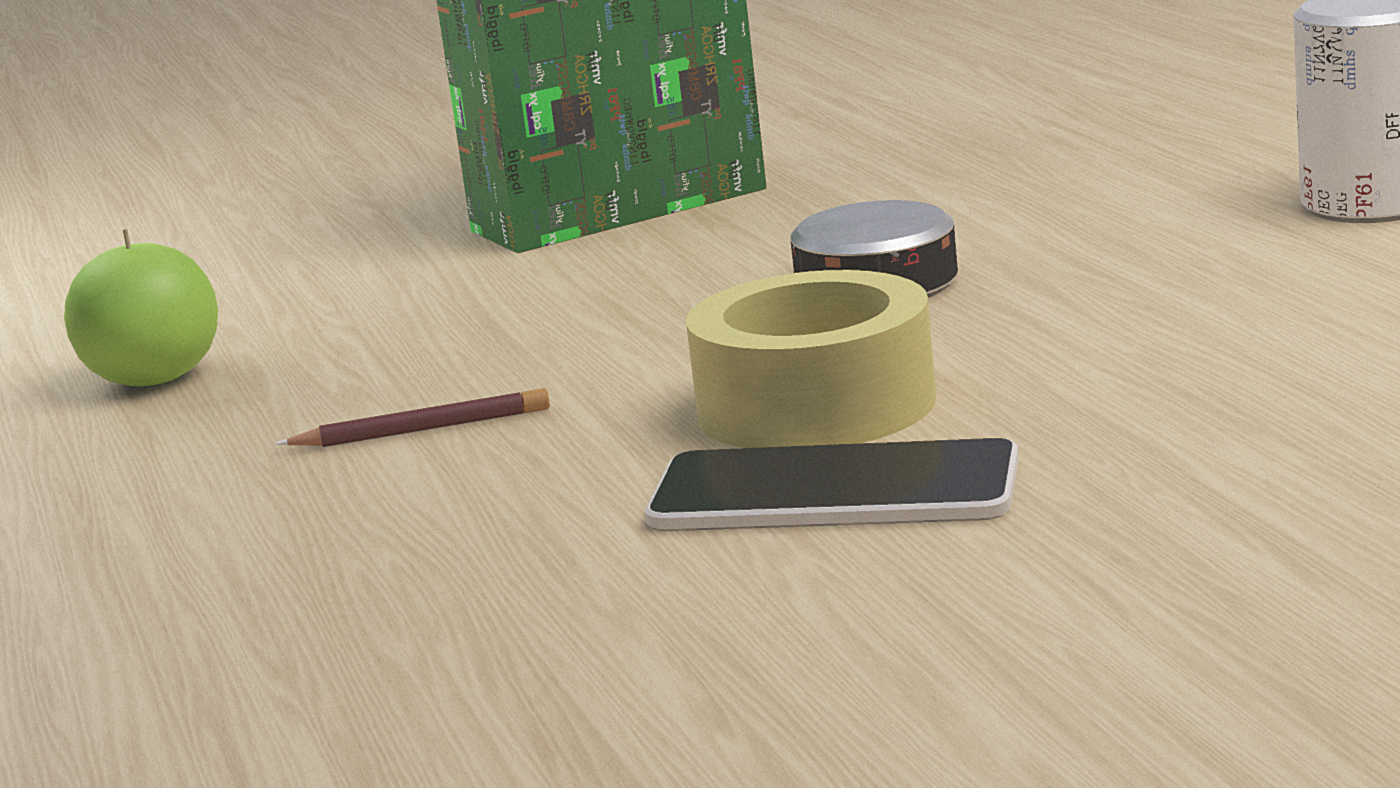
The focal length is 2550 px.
Relative to the camera, the phone at pixel (836, 485) sits at a depth of 1.06 meters.
The distance of the pen at pixel (423, 419) from the can at pixel (880, 242) is about 0.25 meters.
The phone at pixel (836, 485) and the point at (174, 575) sit about 0.28 meters from each other.
The camera is separated from the pen at pixel (423, 419) by 1.20 meters.
Judging by eye, the point at (699, 7) is 1.48 meters from the camera.
The range from the camera to the can at pixel (880, 242) is 1.29 meters.
Looking through the camera, the point at (683, 103) is about 1.49 meters away.
